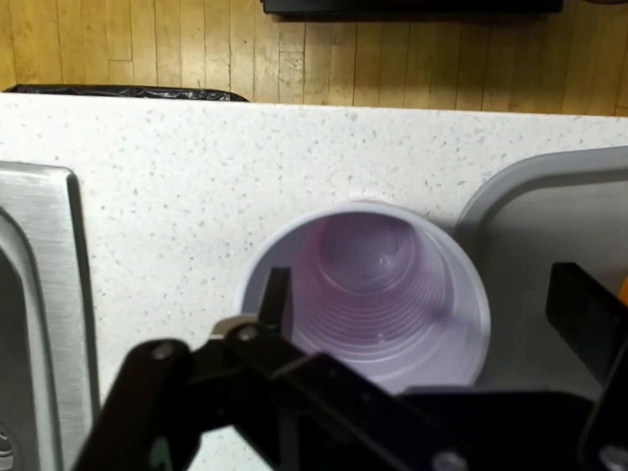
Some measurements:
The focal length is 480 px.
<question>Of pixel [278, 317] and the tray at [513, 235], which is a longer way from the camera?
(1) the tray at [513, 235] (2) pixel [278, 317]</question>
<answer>1</answer>
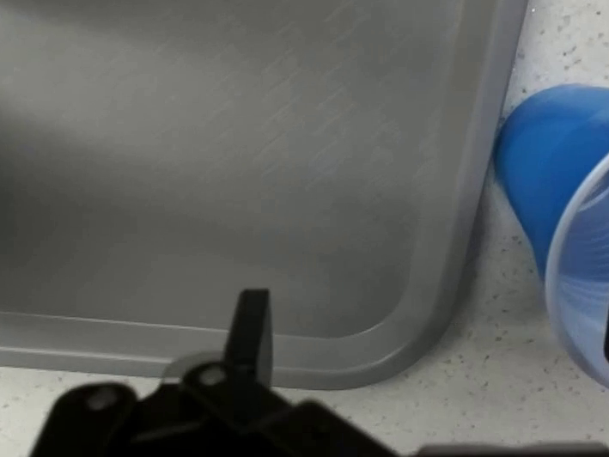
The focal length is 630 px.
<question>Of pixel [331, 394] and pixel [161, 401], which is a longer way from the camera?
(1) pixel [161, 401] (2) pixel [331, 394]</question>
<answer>2</answer>
